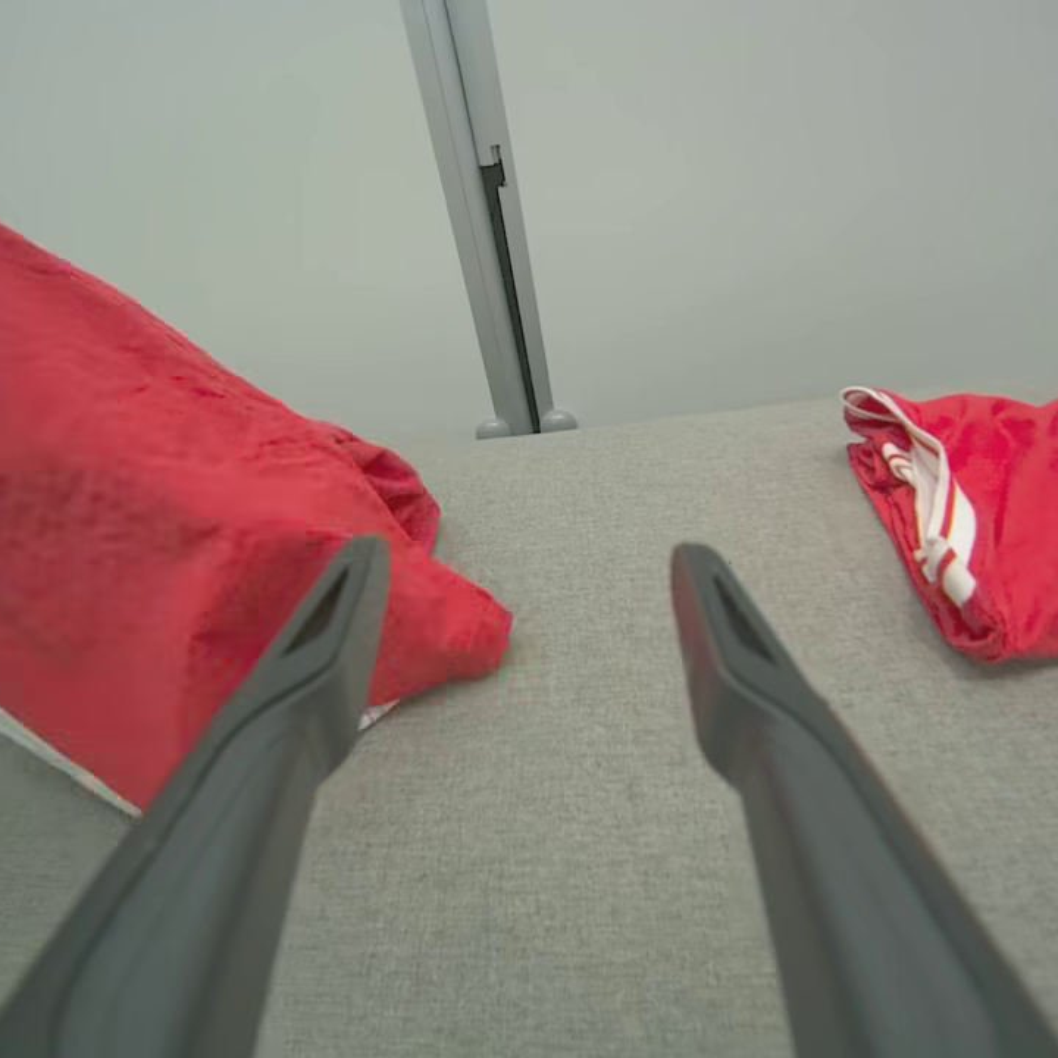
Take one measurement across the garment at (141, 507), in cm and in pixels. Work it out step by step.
Physical size ≈ 13.4 cm
Edges: (16, 719), (224, 367)
Apparent size = √((224 − 16)² + (719 − 367)²) = 409 px
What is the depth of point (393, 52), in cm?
60.1
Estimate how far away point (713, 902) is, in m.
0.198
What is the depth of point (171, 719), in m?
0.221
